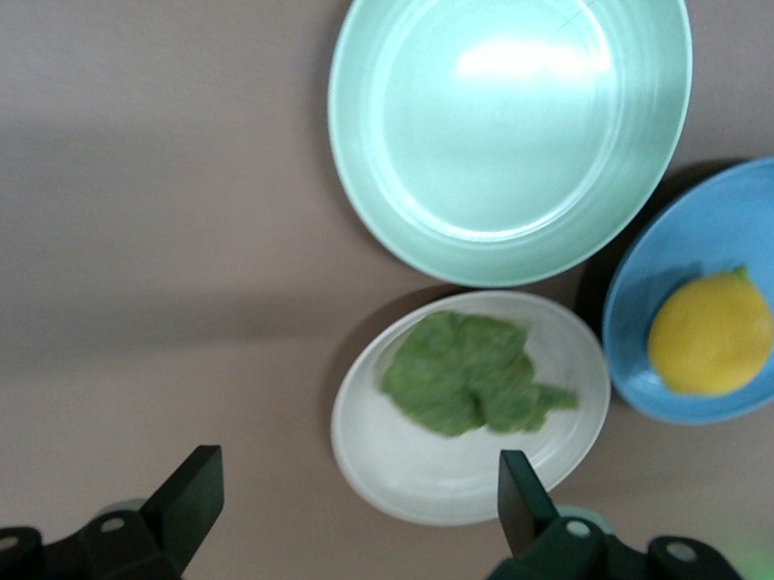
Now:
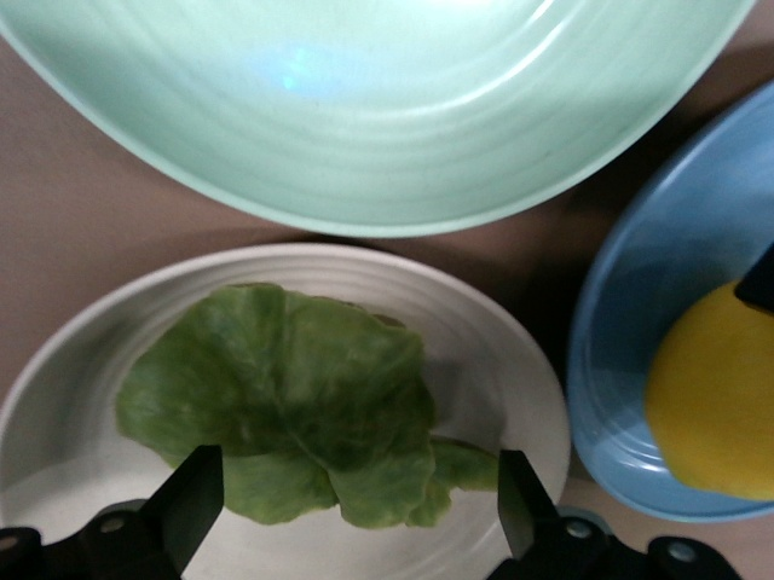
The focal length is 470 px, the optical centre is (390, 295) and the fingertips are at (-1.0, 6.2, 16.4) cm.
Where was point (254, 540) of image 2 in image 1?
[439, 449]
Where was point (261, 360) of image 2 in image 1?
[449, 347]
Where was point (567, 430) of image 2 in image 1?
[607, 374]
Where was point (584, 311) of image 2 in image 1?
[608, 308]
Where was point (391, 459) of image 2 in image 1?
[515, 394]
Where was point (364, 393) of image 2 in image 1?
[501, 359]
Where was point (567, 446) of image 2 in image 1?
[608, 383]
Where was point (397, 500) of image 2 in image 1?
[518, 417]
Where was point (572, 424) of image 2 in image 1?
[610, 371]
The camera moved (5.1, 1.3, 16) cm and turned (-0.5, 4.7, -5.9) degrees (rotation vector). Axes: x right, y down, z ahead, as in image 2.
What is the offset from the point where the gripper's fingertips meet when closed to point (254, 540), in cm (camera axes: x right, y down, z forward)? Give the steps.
In image 1: (439, 449)
Lens distortion: small
With the camera's turn undone = (439, 449) rotated by (0.5, -4.7, 5.9) degrees = (385, 446)
Parallax in x = 385 - 254 = 131 px
Pixels from centre = 385 - 390 = -5 px
Depth = (focal length * move right - pixels from centre * move ahead) / parallax = (470 * 5.1 - (-5) * 16) / 131 = (2397 - (-80)) / 131 = 2477 / 131 = 18.9 cm
Right of the camera ≈ -5.5 cm
Down from the camera ≈ 10.0 cm
Offset = (right, down, depth) - fingertips = (-5.5, 10.0, 18.9) - (-1.0, 6.2, 16.4) = (-4.5, 3.8, 2.5) cm
If I closed now, would that point be between the fingertips? no
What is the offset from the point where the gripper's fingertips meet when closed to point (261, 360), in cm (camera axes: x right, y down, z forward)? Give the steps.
In image 1: (449, 347)
Lens distortion: small
With the camera's turn undone = (449, 347) rotated by (0.5, -4.7, 5.9) degrees = (405, 346)
Parallax in x = 405 - 261 = 144 px
Pixels from centre = 405 - 390 = 15 px
Depth = (focal length * move right - pixels from centre * move ahead) / parallax = (470 * 5.1 - 15 * 16) / 144 = (2397 - 240) / 144 = 2157 / 144 = 15.0 cm
Right of the camera = (x - centre x) * depth / focal length = (261 - 390) * 15.0 / 470 = -4.1 cm
Down from the camera = (y - centre y) * depth / focal length = (360 - 295) * 15.0 / 470 = 2.1 cm
Offset = (right, down, depth) - fingertips = (-4.1, 2.1, 15.0) - (-1.0, 6.2, 16.4) = (-3.1, -4.1, -1.4) cm
If I closed now, would that point be between the fingertips? no
